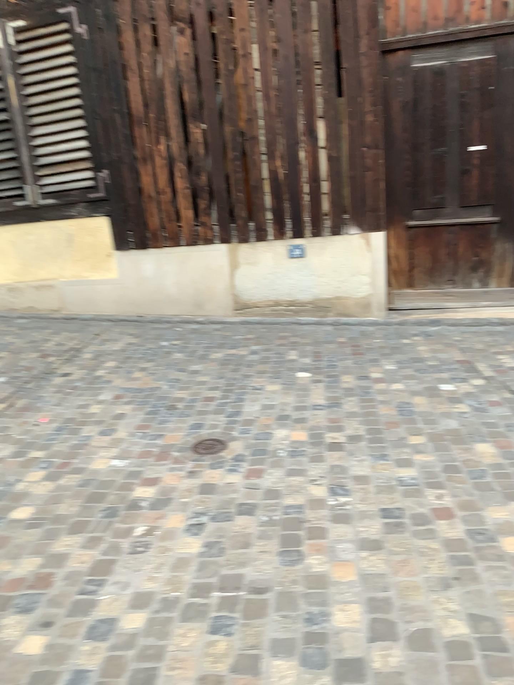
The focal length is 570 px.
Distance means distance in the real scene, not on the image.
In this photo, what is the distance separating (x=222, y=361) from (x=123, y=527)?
2081mm

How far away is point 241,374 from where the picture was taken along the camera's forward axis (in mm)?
4059

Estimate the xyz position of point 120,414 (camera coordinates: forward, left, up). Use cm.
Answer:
(352, 85, -46)

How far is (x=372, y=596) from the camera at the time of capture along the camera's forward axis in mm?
1879

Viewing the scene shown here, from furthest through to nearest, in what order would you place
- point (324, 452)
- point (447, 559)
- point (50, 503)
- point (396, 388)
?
point (396, 388) → point (324, 452) → point (50, 503) → point (447, 559)

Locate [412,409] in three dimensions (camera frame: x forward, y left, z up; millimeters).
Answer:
(3264, -880, -393)

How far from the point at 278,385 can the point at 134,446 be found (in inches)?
43.8

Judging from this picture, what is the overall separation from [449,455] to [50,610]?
1.83 meters

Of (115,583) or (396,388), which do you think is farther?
(396,388)

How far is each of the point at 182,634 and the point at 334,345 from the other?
3034 millimetres

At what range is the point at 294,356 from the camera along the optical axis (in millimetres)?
4383

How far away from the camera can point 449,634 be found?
1709 mm

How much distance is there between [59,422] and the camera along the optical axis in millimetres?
3461

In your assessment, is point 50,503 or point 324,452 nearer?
point 50,503

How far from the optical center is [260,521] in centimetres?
235

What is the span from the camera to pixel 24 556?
2.27 metres

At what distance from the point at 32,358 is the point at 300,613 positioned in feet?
11.4

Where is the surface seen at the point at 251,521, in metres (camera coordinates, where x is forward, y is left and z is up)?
(2.35, 0.03, -0.75)

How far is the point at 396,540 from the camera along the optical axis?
214 centimetres

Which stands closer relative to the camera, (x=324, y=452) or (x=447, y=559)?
(x=447, y=559)

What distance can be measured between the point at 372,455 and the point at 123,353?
8.30ft

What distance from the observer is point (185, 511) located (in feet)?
8.10

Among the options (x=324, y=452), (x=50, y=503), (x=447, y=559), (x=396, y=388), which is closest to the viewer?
(x=447, y=559)
